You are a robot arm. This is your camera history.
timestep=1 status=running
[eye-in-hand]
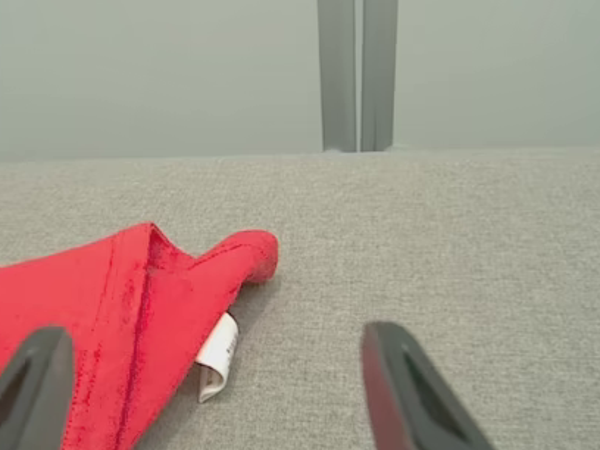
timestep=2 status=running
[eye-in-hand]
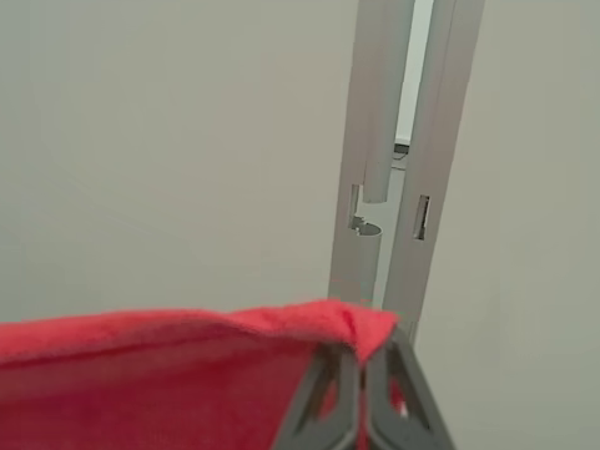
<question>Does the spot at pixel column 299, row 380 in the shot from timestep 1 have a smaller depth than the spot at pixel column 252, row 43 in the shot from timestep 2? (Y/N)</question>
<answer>Y</answer>
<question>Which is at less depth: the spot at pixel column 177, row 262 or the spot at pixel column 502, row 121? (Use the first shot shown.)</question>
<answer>spot at pixel column 177, row 262</answer>
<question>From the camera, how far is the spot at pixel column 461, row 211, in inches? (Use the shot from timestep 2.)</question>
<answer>18.3</answer>
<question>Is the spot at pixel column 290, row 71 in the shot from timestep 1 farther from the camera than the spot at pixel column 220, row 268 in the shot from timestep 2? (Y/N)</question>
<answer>Y</answer>
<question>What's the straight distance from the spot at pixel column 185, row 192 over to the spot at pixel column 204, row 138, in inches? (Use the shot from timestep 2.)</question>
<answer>1.9</answer>
